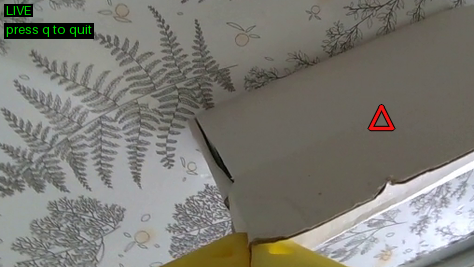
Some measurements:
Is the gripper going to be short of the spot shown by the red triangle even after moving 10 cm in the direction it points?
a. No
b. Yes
a. No
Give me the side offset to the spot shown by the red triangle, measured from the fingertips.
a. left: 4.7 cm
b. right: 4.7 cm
b. right: 4.7 cm
